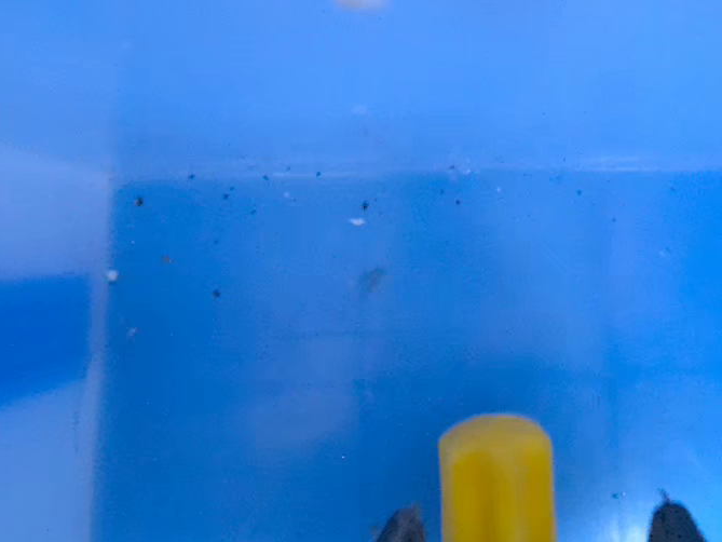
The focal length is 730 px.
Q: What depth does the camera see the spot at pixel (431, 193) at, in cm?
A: Around 12.7 cm.
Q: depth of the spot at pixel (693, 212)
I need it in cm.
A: Around 12.2 cm.
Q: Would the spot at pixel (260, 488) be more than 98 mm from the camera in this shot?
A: Yes.
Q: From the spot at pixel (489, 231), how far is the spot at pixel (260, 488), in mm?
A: Around 53 mm.
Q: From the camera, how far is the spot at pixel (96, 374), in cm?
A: Around 13.4 cm.
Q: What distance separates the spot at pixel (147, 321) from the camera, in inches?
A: Around 5.2 in.
